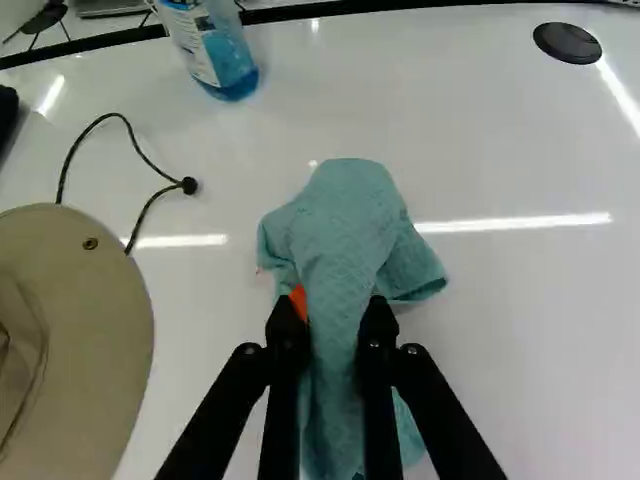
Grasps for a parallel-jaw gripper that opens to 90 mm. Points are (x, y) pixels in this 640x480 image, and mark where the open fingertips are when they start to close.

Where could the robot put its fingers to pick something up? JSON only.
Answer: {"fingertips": [[130, 156], [155, 136]]}

